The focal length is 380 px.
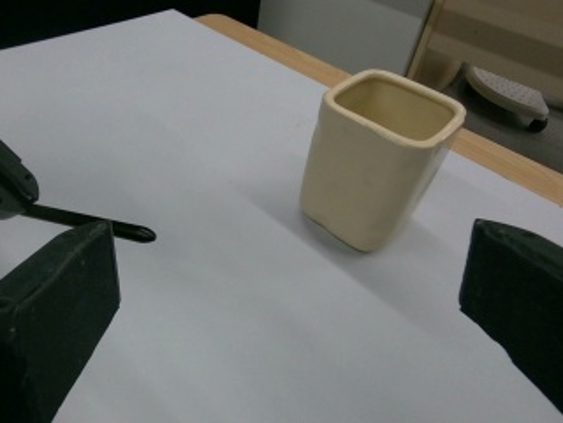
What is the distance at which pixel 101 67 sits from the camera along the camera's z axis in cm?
46.0

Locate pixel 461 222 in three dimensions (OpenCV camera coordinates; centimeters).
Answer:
(15.8, 1.0, 34.8)

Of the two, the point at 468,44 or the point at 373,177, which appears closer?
the point at 373,177

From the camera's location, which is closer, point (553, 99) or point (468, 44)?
point (468, 44)

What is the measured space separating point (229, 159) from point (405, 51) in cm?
129.4

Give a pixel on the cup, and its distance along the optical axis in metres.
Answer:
[373, 159], 0.244 metres

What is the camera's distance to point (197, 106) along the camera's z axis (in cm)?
42.5

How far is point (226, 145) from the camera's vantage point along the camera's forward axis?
1.252 feet

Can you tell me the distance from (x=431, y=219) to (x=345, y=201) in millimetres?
110

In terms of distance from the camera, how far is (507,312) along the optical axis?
0.276 feet

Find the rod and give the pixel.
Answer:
(132, 231)

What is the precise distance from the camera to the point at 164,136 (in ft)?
1.25

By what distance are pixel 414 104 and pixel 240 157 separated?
0.16 metres

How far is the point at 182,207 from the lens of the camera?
0.32 m

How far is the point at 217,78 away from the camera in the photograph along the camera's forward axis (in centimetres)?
47.7

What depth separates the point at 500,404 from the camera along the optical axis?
23.8 centimetres

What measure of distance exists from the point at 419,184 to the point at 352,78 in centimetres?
9.0

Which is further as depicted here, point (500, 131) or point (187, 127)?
point (500, 131)

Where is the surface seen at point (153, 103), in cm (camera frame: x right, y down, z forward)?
(-14.3, -12.1, 41.9)
